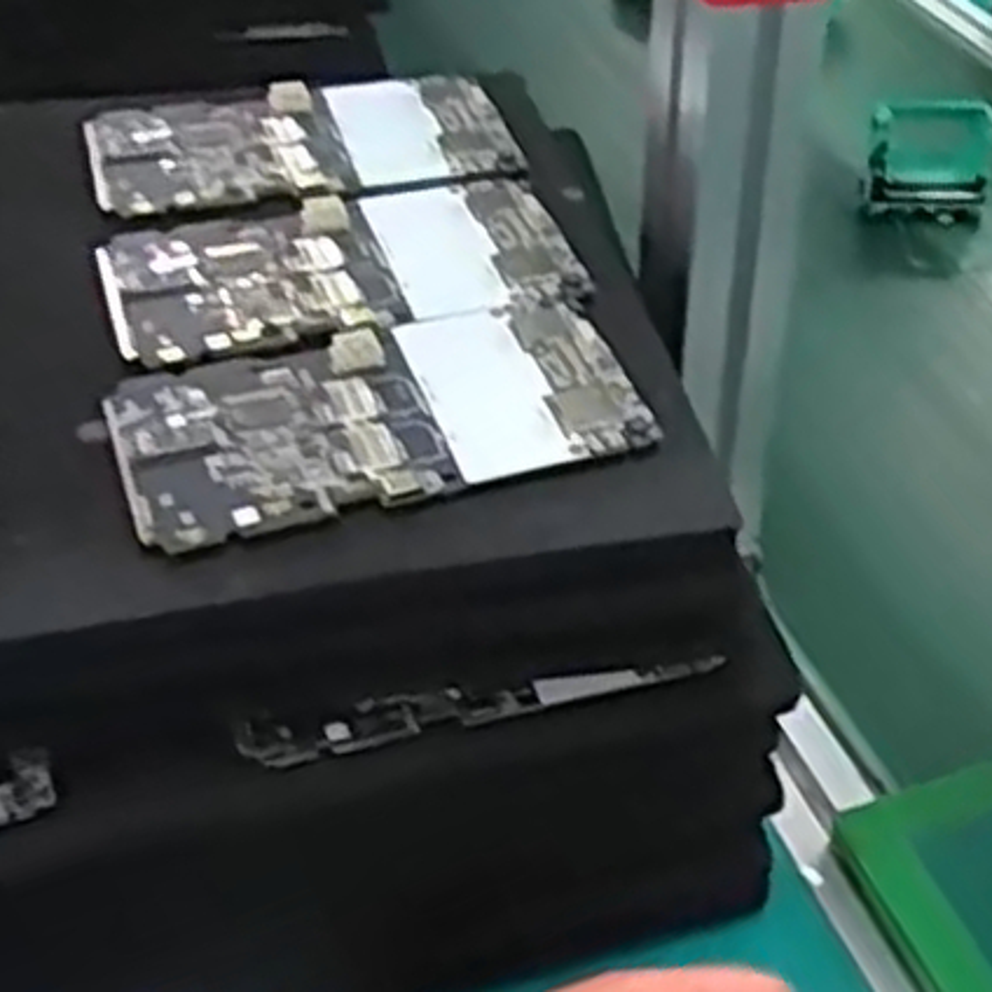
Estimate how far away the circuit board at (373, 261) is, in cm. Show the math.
Edges: (106, 306), (564, 233)
Physical size ≈ 13.4 cm
Apparent size = √((564 − 106)² + (306 − 233)²) = 464 px
Focal length ≈ 1540 px
Distance from the camera = focal length × physical size / apparent size = 1540 × 13.4 / 464 = 44.5 cm
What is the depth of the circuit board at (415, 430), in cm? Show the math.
Edges: (119, 475), (619, 365)
Physical size ≈ 13.2 cm
Apparent size = √((619 − 119)² + (475 − 365)²) = 512 px
Distance from the camera = focal length × physical size / apparent size = 1540 × 13.2 / 512 = 39.7 cm
